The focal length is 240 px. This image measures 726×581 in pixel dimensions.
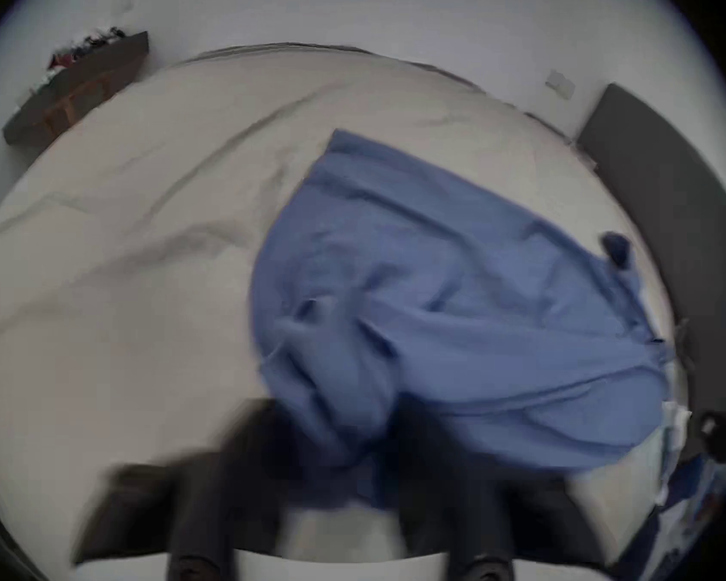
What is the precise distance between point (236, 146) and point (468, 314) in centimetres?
27.2

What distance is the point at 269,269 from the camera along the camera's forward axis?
15.3 cm

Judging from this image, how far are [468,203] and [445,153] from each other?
0.088 meters

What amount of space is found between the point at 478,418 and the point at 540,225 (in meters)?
0.254

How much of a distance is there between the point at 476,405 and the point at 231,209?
0.738 ft

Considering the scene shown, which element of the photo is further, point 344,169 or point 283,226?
point 344,169

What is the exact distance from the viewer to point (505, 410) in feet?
0.470

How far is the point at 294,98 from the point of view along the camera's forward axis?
29.4 centimetres

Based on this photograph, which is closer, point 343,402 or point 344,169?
point 343,402

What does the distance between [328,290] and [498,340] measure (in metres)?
0.129

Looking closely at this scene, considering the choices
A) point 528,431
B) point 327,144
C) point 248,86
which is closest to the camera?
point 528,431

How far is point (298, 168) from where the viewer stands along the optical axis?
199mm

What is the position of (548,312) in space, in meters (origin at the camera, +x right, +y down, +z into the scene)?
(0.175, 0.021, 0.189)

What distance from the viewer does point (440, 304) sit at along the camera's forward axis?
17.0cm

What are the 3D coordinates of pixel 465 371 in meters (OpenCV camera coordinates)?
(0.069, 0.054, 0.149)

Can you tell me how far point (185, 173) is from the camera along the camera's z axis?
17.5 centimetres

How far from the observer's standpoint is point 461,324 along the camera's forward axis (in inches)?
6.35

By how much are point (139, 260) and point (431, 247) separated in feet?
0.742

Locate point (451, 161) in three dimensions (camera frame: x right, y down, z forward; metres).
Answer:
(0.111, -0.157, 0.263)

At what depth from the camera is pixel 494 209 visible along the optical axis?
0.245 m

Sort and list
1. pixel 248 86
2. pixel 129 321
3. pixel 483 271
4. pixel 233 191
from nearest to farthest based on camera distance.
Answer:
pixel 129 321, pixel 233 191, pixel 483 271, pixel 248 86

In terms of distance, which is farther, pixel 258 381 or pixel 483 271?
pixel 483 271

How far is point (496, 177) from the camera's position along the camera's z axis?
274mm
